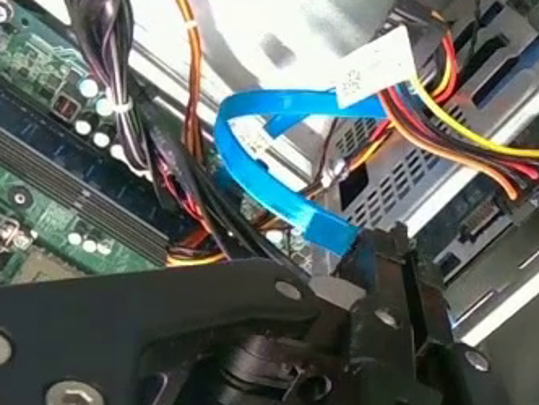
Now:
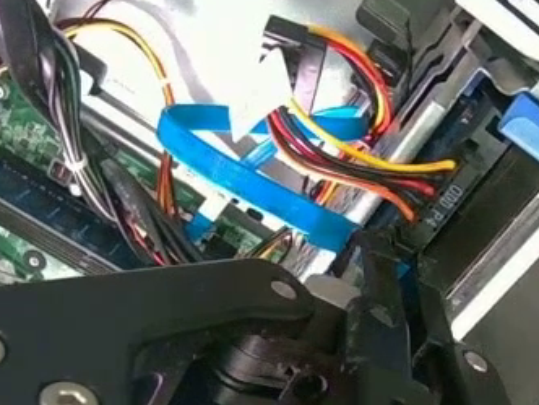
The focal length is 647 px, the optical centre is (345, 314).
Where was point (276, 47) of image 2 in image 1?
[401, 24]
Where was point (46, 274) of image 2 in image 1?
[31, 212]
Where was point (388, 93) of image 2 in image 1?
[458, 67]
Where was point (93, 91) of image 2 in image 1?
hidden
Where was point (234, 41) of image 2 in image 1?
out of view
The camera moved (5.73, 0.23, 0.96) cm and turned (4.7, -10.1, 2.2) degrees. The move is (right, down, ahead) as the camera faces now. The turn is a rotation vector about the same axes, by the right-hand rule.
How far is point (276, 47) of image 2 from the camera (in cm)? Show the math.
Same point in image 1: (401, 24)
Lens distortion: small
Without the rotation = (401, 24) rotated by (-4.7, 10.1, -2.2) degrees = (505, 74)
Shift in x = 505 - 276 = 229 px
Pixels from centre = 505 - 345 = 160 px
Depth = (focal length · move right - pixels from centre · move ahead) / shift = (647 · 5.73 - 160 · 0.96) / 229 = (3707.31 - 153.6) / 229 = 3553.71 / 229 = 15.5 cm
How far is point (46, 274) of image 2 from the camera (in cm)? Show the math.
Same point in image 1: (31, 212)
Lens distortion: small
Without the rotation = (31, 212) rotated by (-4.7, 10.1, -2.2) degrees = (162, 280)
Shift in x = 162 - 46 = 116 px
Pixels from centre = 162 - 345 = -183 px
Depth = (focal length · move right - pixels from centre · move ahead) / shift = (647 · 5.73 - (-183) · 0.96) / 116 = (3707.31 - (-175.68)) / 116 = 3882.99 / 116 = 33.5 cm
